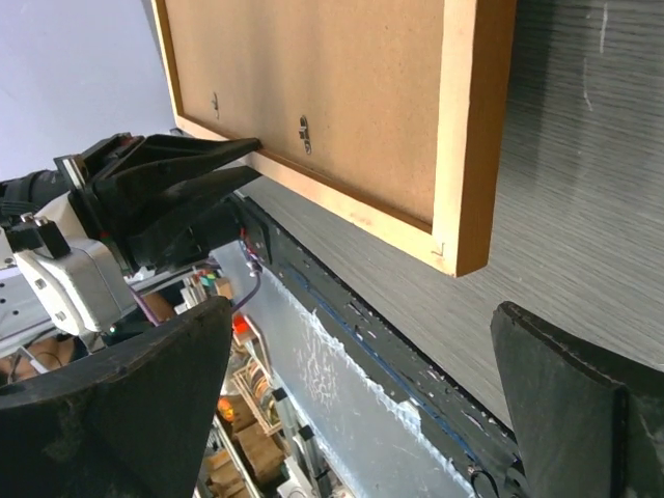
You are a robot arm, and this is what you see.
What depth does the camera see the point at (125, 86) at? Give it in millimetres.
It's roughly 819 mm from the lens.
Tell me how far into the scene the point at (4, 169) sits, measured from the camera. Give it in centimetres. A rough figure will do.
The camera is 79 cm from the point at (4, 169).
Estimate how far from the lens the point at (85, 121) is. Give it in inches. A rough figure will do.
I'd estimate 32 in.
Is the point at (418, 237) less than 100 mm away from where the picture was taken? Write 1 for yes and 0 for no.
0
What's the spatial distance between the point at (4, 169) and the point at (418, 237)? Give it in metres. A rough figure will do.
Somewhere around 0.84 m.
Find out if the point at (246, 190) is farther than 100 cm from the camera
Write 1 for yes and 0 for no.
0
